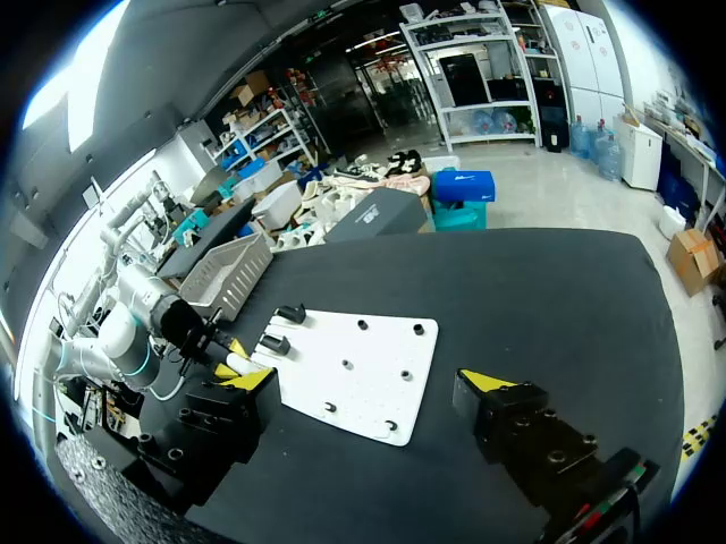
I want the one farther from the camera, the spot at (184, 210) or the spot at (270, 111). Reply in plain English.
I'd go with the spot at (270, 111).
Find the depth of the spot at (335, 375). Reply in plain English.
It's about 295 mm away.
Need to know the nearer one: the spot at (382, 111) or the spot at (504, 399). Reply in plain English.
The spot at (504, 399) sits closer.
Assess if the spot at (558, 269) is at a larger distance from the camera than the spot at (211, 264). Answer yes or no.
no
